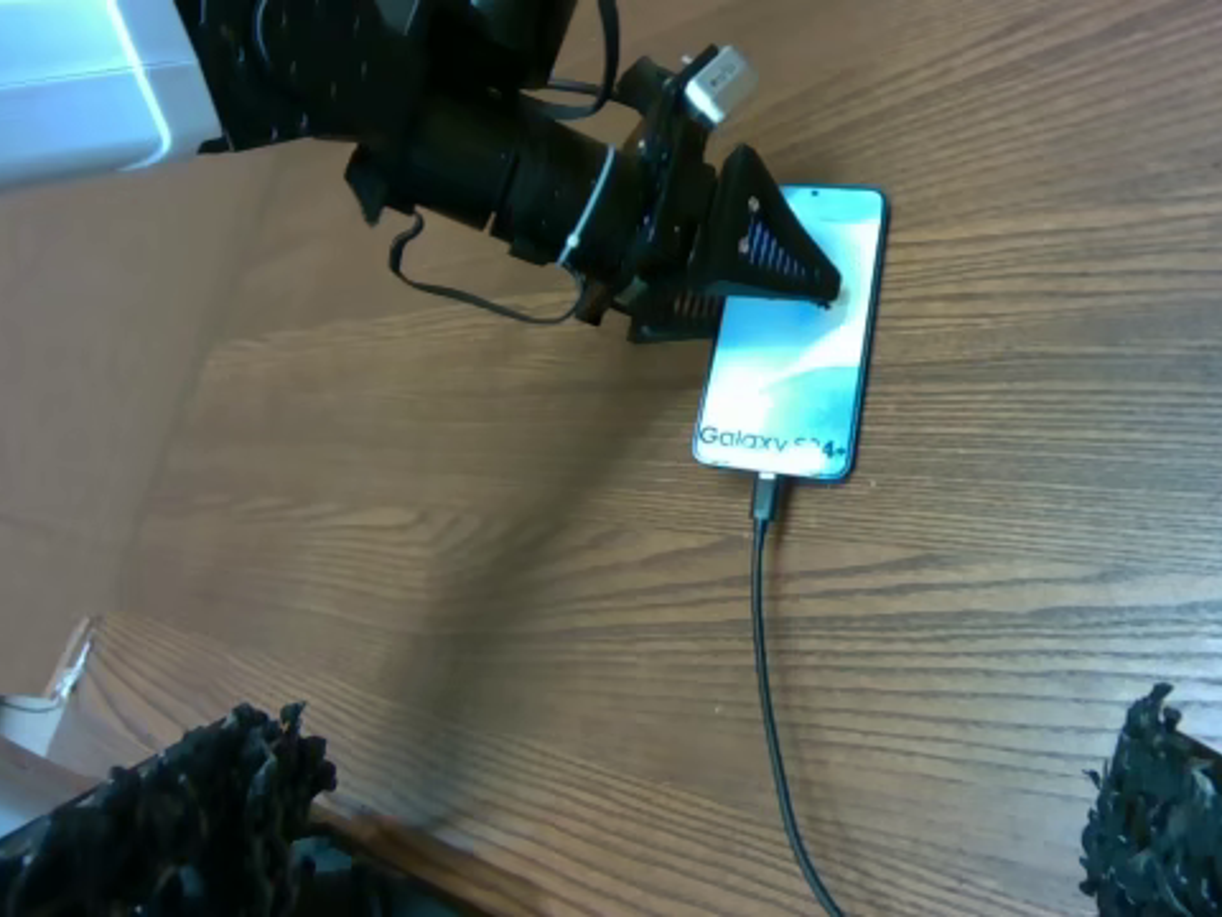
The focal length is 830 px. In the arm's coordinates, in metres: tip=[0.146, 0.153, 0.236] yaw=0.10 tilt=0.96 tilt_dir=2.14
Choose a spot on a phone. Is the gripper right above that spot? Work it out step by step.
Phone: at (777, 424)
Where the gripper would land: (1093, 787)
Error right in the image ≈ -0.116 m
Error up in the image ≈ 0.162 m
Image right, in the arm's axes = (cos(yaw), sin(yaw)) = (cos(0.10), sin(0.10)) = (0.995, 0.100)
Image up, in the arm's axes = (-sin(yaw), cos(yaw)) = (-0.100, 0.995)
Move = error right * image right + error up * image up = -0.116 * (0.995, 0.100) + 0.162 * (-0.100, 0.995) = (-0.132, 0.150) m
Goal = tip + move = (0.146, 0.153) + (-0.132, 0.150) = (0.014, 0.303) m
Length of the move = sqrt((-0.132)^2 + 0.150^2) = 0.200 m
Lined up (within 0.02 m)? 0.200 >= 0.02, so no
